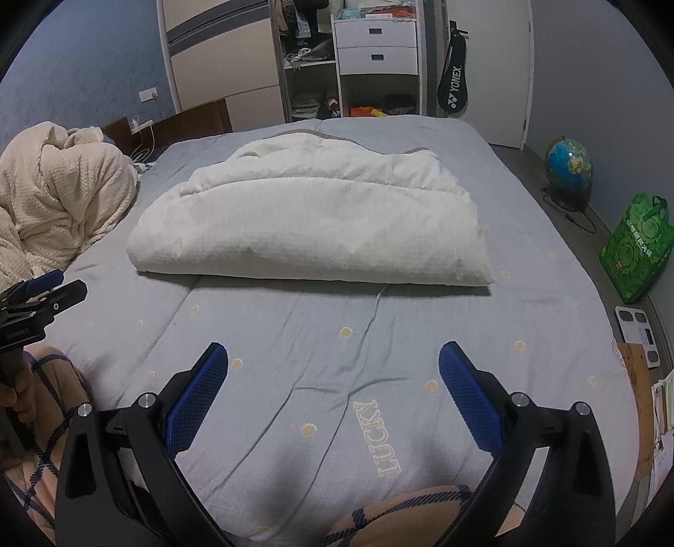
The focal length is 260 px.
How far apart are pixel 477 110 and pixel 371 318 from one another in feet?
7.039

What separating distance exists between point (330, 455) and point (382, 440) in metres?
0.046

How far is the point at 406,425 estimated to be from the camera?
194 mm

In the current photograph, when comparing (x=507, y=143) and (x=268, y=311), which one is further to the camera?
(x=507, y=143)

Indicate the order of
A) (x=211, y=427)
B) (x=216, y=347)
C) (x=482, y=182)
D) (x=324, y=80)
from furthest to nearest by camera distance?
(x=324, y=80)
(x=482, y=182)
(x=211, y=427)
(x=216, y=347)

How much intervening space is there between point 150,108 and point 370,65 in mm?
1537

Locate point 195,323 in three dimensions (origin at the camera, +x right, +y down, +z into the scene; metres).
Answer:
(-0.178, 0.062, 0.292)

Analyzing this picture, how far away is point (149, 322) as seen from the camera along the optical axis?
11.75 inches

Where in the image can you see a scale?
(635,332)

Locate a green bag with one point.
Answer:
(635, 248)

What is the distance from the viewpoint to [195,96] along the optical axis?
1364 millimetres

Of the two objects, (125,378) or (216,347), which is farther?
(125,378)

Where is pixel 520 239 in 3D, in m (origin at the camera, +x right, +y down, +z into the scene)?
(0.307, -0.059, 0.351)

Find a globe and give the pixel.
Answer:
(566, 166)

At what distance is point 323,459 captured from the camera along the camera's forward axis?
0.179 m

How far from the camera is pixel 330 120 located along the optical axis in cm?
95.4

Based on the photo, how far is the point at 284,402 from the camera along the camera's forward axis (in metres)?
0.220

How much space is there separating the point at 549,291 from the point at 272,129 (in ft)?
3.764

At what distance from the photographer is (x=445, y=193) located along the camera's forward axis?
1.012ft

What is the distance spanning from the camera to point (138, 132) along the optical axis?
1077 millimetres
